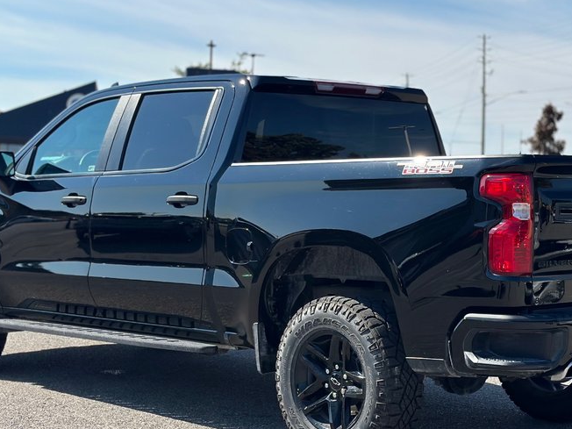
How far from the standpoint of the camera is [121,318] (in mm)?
6278

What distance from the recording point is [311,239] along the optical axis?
16.9 feet

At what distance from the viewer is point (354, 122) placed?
627cm

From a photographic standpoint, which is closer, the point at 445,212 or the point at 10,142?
the point at 445,212

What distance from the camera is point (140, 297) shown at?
239 inches

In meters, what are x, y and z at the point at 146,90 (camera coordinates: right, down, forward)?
(-0.89, -0.79, 6.49)

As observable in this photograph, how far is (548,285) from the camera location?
447 cm

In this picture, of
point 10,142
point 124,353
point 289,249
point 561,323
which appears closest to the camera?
point 561,323

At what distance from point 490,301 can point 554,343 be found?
0.33 meters

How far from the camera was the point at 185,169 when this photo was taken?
591 cm

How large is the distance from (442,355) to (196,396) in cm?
253

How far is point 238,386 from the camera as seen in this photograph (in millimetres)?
7101

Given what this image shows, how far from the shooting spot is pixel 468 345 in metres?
4.49

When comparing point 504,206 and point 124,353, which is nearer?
point 504,206

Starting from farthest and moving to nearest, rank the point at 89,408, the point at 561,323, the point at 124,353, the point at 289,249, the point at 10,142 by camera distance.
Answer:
the point at 10,142 → the point at 124,353 → the point at 89,408 → the point at 289,249 → the point at 561,323

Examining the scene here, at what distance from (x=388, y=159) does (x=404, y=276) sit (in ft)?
1.88

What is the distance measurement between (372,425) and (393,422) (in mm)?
102

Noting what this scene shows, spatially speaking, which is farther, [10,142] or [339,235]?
[10,142]

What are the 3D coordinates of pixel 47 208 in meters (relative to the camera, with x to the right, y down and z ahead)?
(-1.57, -0.04, 6.73)

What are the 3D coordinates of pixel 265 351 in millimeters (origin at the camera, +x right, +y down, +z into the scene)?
(-112, 747, 5526)

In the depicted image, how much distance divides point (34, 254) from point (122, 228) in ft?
3.14

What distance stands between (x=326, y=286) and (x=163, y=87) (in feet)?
6.03

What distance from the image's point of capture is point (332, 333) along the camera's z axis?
5.13 metres
